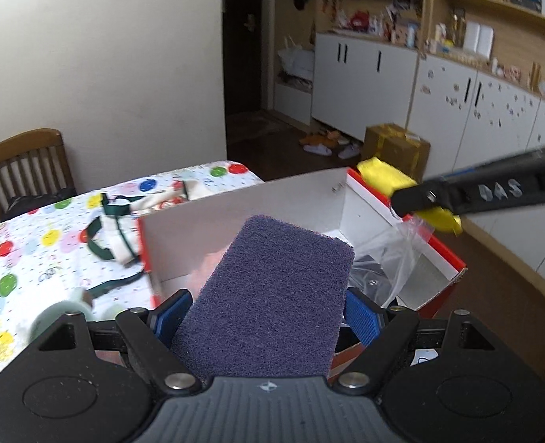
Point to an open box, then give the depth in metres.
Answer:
[362,216], 0.368 metres

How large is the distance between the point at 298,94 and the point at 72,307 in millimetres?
2627

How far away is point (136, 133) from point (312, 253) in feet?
3.776

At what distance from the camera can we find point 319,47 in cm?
205.0

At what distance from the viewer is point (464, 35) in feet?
4.190

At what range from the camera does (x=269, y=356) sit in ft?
0.346

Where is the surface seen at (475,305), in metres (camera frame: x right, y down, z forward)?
(0.975, 0.397, 1.132)

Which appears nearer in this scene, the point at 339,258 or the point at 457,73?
the point at 339,258

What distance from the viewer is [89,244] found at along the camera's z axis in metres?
0.368

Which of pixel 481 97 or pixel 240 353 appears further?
pixel 481 97

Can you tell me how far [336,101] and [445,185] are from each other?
224.8cm

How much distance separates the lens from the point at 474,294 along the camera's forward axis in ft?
3.873

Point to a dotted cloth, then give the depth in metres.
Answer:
[33, 244], 0.378 metres

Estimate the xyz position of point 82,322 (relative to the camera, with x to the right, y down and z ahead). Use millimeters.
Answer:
(-62, 33, 78)

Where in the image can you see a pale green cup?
(56, 314)

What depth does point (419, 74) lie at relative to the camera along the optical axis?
1455 mm

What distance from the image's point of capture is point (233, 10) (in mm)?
2237

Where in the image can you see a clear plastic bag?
(393, 252)

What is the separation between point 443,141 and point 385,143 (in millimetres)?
368

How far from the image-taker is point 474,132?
1297 millimetres

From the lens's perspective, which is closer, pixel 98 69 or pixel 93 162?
pixel 98 69
